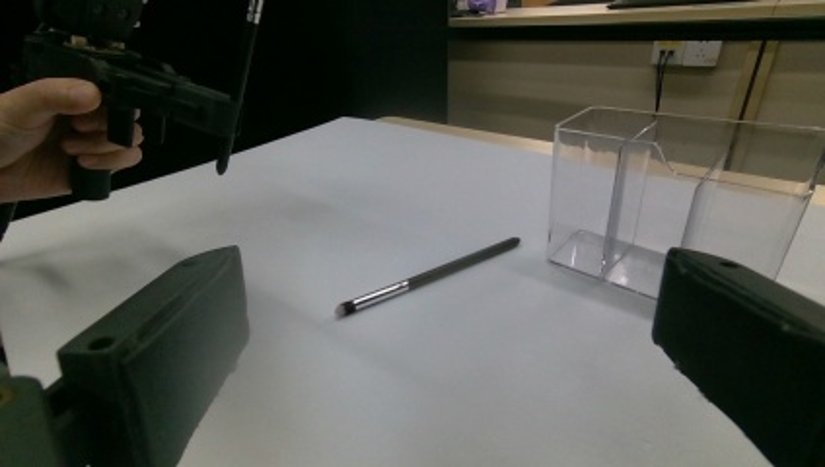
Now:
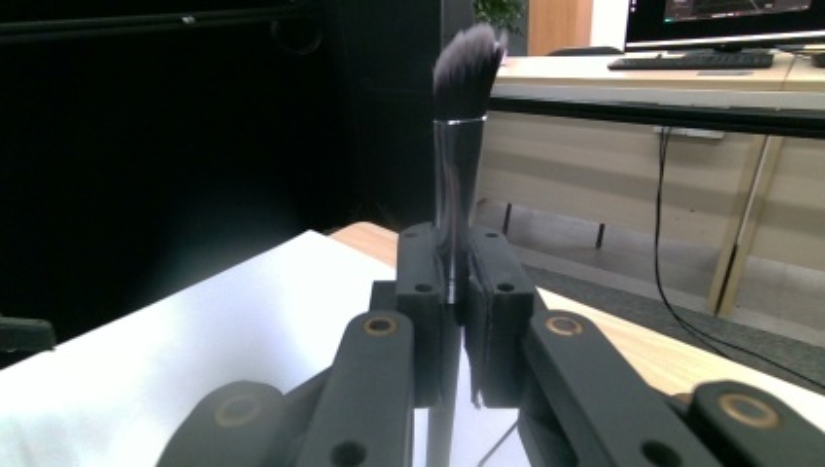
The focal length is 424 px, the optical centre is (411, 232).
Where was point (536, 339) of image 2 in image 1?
on the gripper
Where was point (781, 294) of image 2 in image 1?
hidden
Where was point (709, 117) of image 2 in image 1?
[706, 29]
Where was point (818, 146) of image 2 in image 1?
[803, 70]
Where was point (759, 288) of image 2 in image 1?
hidden
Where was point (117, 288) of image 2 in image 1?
hidden
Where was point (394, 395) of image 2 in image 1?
on the gripper
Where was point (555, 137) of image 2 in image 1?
[556, 76]
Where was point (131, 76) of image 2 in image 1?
out of view
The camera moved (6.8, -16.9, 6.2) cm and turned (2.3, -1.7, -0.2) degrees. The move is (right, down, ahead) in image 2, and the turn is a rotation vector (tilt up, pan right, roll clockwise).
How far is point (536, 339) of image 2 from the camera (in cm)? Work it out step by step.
Same point in image 1: it moves with the camera, so can't triangulate
Depth ≈ 6.7 cm
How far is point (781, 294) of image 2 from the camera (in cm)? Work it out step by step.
Same point in image 1: hidden, so can't triangulate
Depth ≈ 143.8 cm
